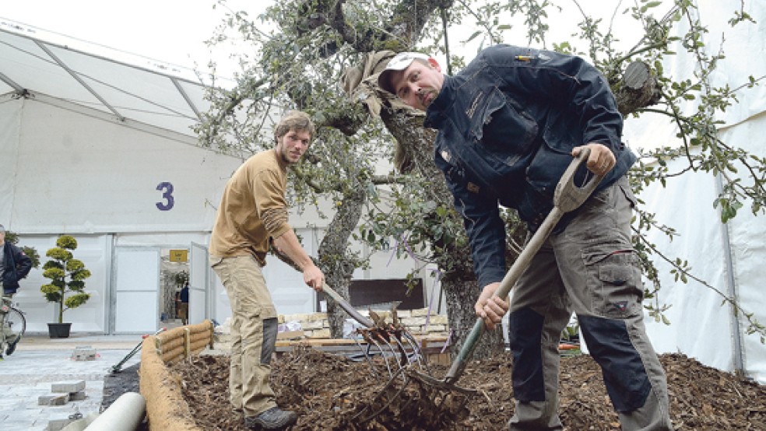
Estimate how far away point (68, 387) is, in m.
4.71
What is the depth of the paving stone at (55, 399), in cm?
447.1
